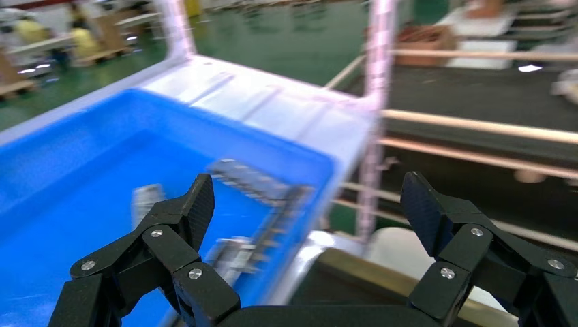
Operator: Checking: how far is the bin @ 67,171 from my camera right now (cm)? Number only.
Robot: 40.8
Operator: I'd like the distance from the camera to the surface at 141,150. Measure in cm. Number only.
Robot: 45.3
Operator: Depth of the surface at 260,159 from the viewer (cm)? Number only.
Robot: 40.0
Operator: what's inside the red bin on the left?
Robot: the bin is blue, with metallic-looking parts inside
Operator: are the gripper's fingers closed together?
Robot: no, the two fingers are spread apart.
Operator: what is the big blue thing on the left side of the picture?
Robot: bin
